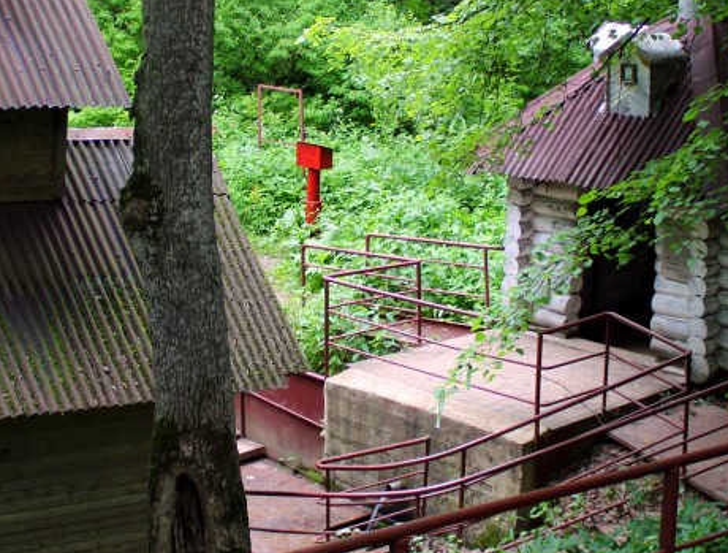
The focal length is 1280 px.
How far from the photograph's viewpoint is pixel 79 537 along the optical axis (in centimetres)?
1005

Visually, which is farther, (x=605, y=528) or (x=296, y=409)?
(x=296, y=409)

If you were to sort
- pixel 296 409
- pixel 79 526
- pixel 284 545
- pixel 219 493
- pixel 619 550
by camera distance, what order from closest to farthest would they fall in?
pixel 219 493 < pixel 619 550 < pixel 79 526 < pixel 284 545 < pixel 296 409

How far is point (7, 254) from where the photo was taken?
380 inches

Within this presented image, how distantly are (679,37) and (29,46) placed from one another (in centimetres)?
727

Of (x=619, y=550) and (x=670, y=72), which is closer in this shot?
(x=619, y=550)

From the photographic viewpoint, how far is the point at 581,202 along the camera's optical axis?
9931 millimetres

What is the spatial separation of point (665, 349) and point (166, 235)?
992 centimetres

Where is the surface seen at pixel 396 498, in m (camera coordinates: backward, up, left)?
(-12.01, -2.06, -0.29)

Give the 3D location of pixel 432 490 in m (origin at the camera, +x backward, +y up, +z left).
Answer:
(-10.86, -1.79, -0.57)

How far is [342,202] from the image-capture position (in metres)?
23.9

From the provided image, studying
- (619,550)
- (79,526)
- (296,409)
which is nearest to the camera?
(619,550)

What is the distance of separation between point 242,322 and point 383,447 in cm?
295

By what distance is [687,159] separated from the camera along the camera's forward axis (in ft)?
32.1

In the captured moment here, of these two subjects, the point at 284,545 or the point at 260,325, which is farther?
the point at 284,545

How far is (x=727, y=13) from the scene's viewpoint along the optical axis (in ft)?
34.8

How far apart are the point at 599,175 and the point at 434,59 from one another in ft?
11.5

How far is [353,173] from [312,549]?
21.3m

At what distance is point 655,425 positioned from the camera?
12.9m

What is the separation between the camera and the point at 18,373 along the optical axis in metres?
9.03

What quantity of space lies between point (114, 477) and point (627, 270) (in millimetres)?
8450

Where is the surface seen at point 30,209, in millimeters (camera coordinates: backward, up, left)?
(-10015, 529, 2655)

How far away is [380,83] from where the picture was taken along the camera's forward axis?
1174 centimetres
